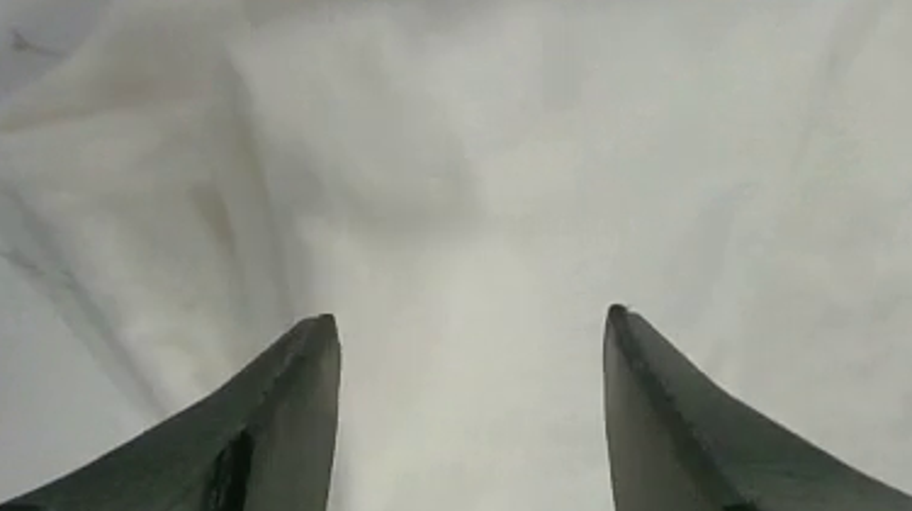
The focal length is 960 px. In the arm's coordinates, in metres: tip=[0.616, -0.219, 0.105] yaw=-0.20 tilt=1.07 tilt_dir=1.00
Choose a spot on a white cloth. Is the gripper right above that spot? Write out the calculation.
White cloth: pixel (655, 105)
Going straight down, the gripper lands at: (272, 327)
Gap right in the picture ≈ 0.103 m
Gap up in the picture ≈ 0.059 m
Picture right, in the arm's axes = (cos(yaw), sin(yaw)) = (cos(-0.20), sin(-0.20)) = (0.980, -0.199)
Picture up, in the arm's axes = (-sin(yaw), cos(yaw)) = (0.199, 0.980)
Move = gap right × picture right + gap up × picture up = 0.103 × (0.980, -0.199) + 0.059 × (0.199, 0.980) = (0.113, 0.037) m
Target = tip + move = (0.616, -0.219) + (0.113, 0.037) = (0.729, -0.182) m
Length of the move = √(0.113² + 0.037²) = 0.119 m
Lined up (within 0.02 m)? 0.119 ≥ 0.02, so no
